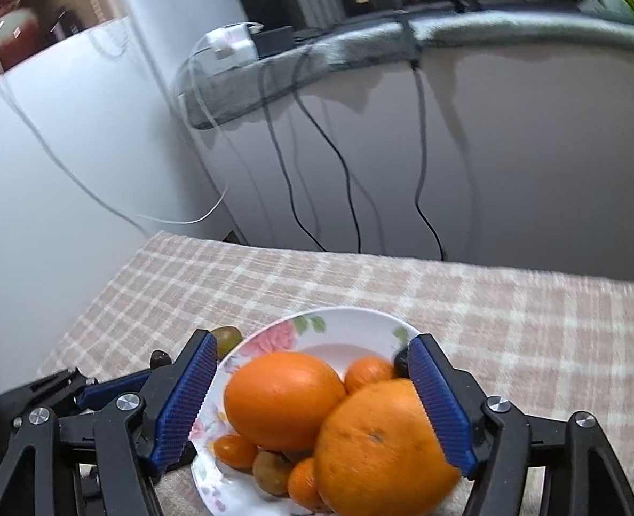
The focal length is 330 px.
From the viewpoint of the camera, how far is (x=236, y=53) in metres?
0.41

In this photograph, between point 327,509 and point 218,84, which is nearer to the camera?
point 327,509

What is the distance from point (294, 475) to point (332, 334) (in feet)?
0.36

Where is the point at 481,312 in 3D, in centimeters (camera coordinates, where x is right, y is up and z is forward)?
(13.0, -4.3, 23.6)

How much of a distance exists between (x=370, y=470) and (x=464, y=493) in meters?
0.09

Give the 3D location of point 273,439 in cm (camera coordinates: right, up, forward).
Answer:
(-2.4, -10.3, 16.6)

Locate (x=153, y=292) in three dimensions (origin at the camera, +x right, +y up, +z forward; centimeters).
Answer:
(-21.8, -4.7, 40.1)

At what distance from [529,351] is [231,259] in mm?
333

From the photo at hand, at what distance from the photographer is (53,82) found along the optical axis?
13.06 inches

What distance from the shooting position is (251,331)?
300 mm

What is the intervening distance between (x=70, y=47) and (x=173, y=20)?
225mm

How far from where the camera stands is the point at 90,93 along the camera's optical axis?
1.291 feet

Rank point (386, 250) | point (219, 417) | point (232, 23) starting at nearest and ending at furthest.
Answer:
1. point (219, 417)
2. point (386, 250)
3. point (232, 23)

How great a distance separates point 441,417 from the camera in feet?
0.25

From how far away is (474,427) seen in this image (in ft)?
0.21

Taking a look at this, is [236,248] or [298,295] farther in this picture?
[236,248]

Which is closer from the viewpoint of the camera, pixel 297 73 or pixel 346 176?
pixel 297 73

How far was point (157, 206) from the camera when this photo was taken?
55.2 cm

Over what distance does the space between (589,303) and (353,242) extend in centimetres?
42.6

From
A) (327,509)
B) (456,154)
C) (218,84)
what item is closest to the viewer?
(327,509)

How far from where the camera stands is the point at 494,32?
246mm

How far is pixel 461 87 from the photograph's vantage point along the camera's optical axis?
0.32 metres

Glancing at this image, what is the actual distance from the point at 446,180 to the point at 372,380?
1.067 ft
